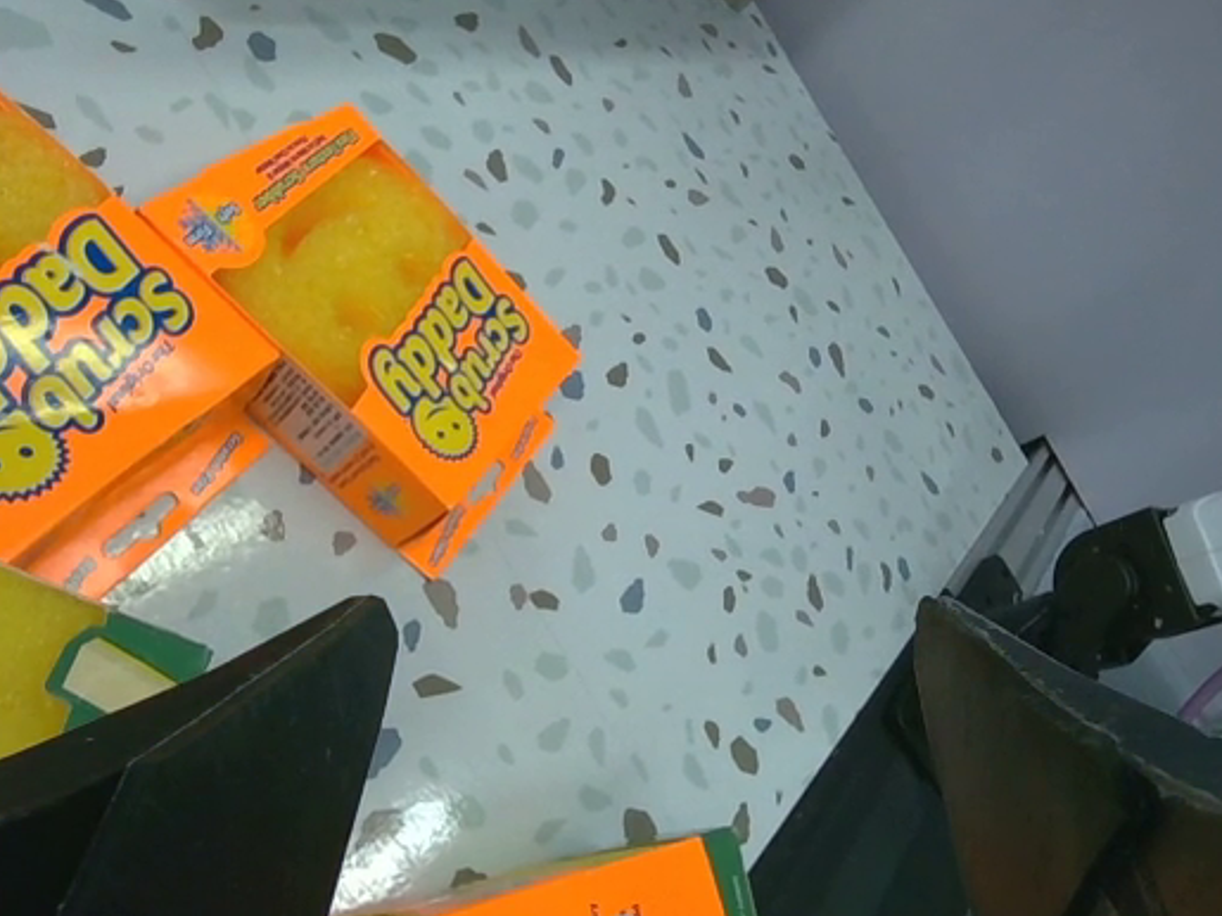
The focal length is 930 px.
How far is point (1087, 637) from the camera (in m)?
0.48
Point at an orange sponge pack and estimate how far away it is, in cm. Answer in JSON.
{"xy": [425, 369], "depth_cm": 32.6}
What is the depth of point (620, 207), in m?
0.51
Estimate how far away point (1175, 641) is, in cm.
79.4
